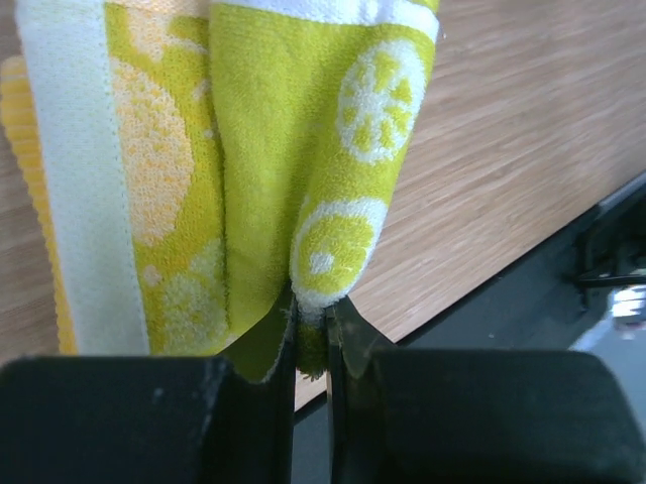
<question>Could you check if the spot at (150,288) is closer to the camera than 7cm? (Y/N)</question>
<answer>N</answer>
<question>Could you check if the spot at (550,439) is closer to the camera than 1.2cm? (Y/N)</question>
<answer>N</answer>
<question>Could you check if the spot at (148,309) is closer to the camera than 20cm? (Y/N)</question>
<answer>Y</answer>
<question>Could you check if the spot at (626,139) is closer to the camera than 60cm? (Y/N)</question>
<answer>Y</answer>
